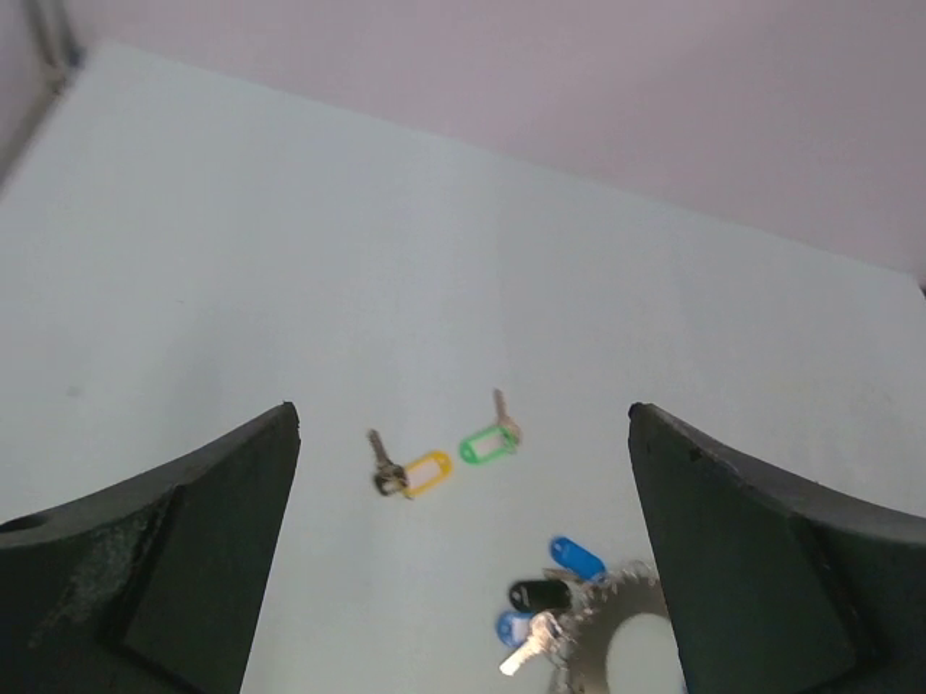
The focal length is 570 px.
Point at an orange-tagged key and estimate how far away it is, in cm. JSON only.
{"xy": [428, 470], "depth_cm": 44.2}
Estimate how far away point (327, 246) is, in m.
0.518
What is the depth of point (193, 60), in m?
0.570
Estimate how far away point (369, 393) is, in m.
0.458
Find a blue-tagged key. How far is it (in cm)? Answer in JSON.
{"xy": [570, 555], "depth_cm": 44.5}
